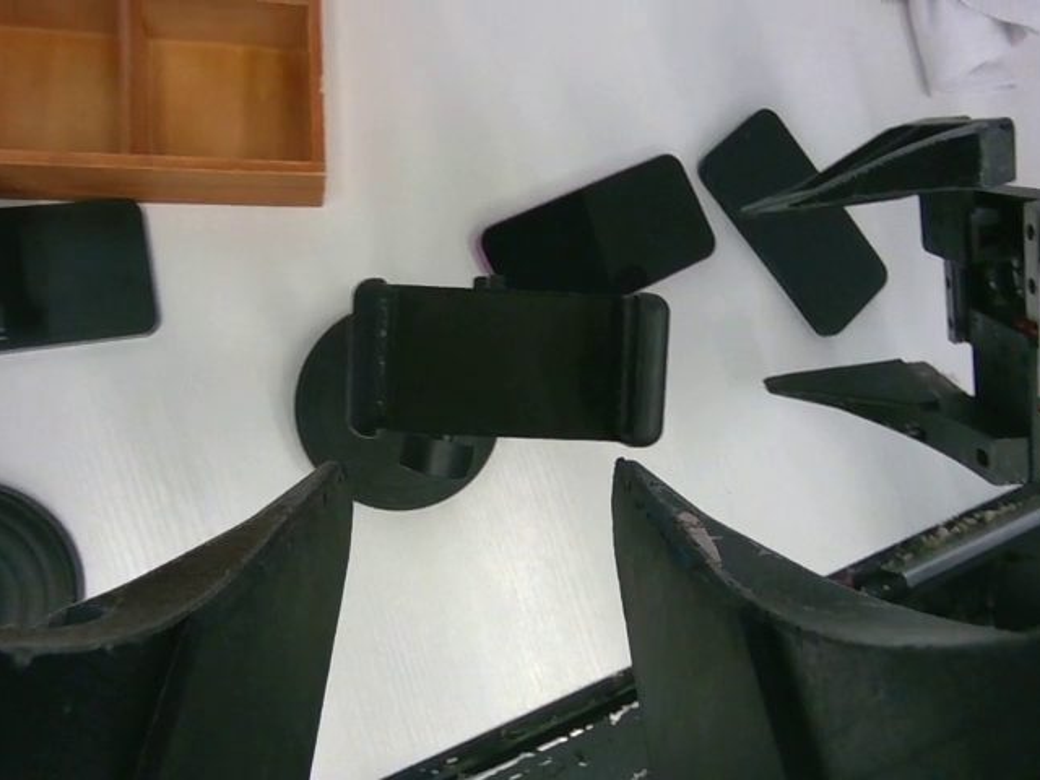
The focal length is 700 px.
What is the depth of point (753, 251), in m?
0.452
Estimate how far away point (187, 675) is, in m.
0.068
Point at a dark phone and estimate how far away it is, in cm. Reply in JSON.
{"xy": [810, 244], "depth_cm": 45.8}
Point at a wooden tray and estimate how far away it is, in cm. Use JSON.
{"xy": [83, 98], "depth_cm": 35.4}
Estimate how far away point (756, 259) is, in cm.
45.3
